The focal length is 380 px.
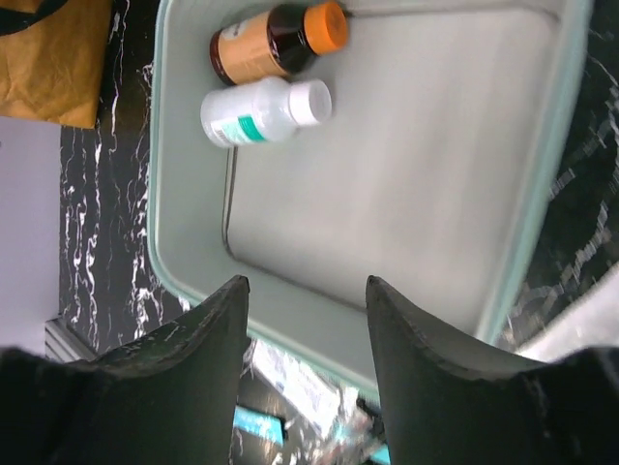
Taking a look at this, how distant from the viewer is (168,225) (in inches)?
11.82

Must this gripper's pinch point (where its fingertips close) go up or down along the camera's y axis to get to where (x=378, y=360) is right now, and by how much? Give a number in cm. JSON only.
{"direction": "down", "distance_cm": 2.1}

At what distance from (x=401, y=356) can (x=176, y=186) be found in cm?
25.2

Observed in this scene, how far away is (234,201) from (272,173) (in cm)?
5.1

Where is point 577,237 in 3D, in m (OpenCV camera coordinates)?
(0.147, 0.001, 0.208)

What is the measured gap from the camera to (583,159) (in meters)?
0.202

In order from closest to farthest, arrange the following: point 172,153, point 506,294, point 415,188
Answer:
point 506,294 → point 415,188 → point 172,153

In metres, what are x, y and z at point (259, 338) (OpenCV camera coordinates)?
(-0.035, 0.066, 0.246)

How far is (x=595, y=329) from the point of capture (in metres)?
0.201

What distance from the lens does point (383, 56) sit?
25.0cm

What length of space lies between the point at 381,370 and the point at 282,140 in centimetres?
22.9

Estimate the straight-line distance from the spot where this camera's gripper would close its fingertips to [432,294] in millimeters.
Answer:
133

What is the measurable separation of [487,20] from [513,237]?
0.408 feet

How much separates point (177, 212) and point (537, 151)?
25.2 cm

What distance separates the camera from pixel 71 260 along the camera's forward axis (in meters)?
0.587

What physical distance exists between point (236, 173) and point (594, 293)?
0.274 meters

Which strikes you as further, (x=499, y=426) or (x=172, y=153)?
(x=172, y=153)

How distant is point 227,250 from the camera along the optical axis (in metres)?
0.356

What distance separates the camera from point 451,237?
241 mm

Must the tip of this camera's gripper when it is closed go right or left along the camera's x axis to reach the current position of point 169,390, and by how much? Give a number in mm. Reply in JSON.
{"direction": "left", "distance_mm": 23}

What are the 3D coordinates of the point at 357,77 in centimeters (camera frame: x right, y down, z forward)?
(3.1, -11.1, 26.3)

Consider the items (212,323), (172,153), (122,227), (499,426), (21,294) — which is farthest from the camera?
(21,294)

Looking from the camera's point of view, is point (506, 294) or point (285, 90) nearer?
point (506, 294)

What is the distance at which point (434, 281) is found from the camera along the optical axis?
25.1cm

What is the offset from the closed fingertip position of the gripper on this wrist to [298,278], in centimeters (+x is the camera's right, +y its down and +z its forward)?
(-1.1, 1.6, 16.8)

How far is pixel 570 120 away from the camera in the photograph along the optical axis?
0.666 feet

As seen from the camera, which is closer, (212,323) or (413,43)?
(212,323)
